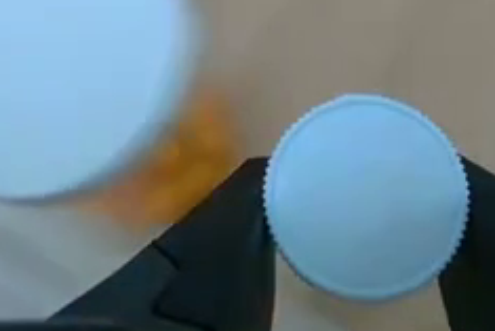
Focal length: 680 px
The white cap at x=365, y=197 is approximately 2.6cm in width.
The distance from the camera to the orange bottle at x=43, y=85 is 9.6cm.
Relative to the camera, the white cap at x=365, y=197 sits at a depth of 8.4cm.
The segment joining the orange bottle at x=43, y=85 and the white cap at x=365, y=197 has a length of 4.8cm.
